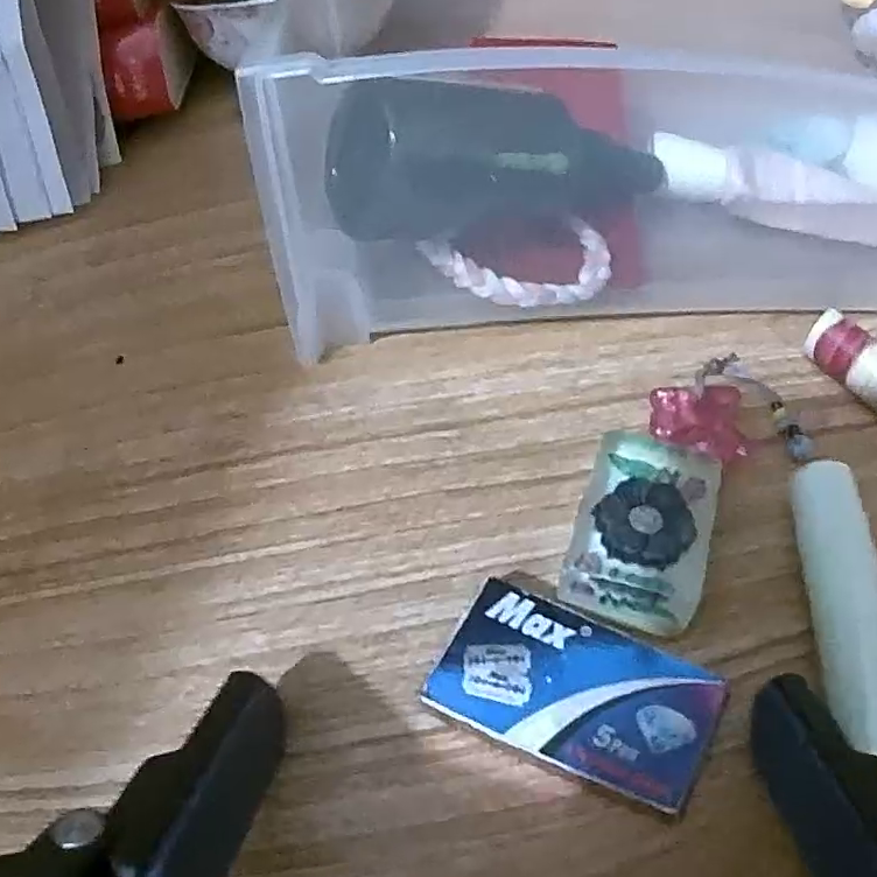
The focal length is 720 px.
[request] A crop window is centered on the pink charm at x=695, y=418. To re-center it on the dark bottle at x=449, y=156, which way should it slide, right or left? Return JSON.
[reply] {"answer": "left"}
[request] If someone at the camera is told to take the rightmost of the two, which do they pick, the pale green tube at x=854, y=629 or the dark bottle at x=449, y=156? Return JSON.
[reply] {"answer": "the pale green tube"}
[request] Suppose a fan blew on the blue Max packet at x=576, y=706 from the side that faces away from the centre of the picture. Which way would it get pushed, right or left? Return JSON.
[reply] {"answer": "left"}
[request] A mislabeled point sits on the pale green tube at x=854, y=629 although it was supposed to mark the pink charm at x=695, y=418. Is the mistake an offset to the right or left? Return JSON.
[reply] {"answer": "right"}
